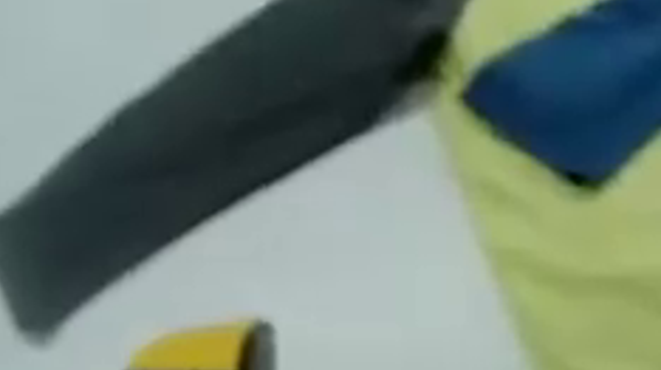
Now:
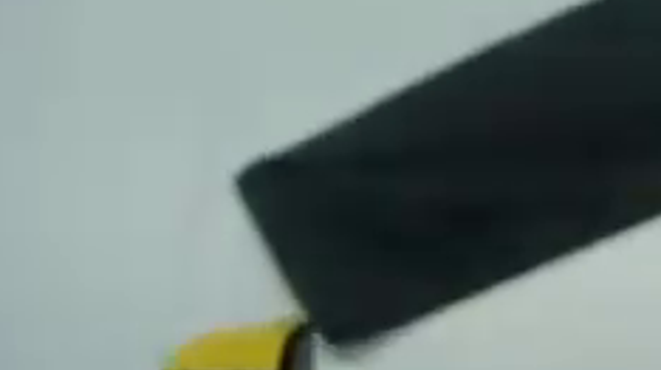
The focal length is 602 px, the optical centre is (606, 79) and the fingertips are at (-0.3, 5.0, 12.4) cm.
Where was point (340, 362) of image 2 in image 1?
[43, 350]
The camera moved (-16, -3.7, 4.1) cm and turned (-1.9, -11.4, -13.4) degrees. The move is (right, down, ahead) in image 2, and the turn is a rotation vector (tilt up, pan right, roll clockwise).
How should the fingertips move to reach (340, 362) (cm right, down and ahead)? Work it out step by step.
Match in image 1: (43, 350)
Lens distortion: too large to triangulate
Estimated depth ~ 17.4 cm
Right of the camera ~ -9.1 cm
Down from the camera ~ 9.7 cm
Offset = (right, down, depth) - fingertips = (-9.1, 9.7, 17.4) - (-0.3, 5.0, 12.4) = (-8.8, 4.7, 5.0) cm
Would closing now pinch that exact spot? no
